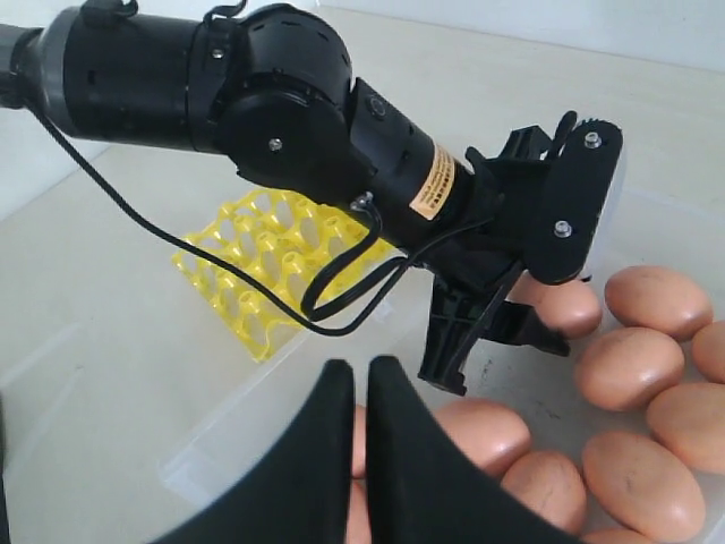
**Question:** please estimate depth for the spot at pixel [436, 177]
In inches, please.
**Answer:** 10.5 inches

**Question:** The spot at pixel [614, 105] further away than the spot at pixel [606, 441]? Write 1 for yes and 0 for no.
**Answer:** 1

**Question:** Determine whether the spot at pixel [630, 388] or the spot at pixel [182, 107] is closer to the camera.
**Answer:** the spot at pixel [182, 107]

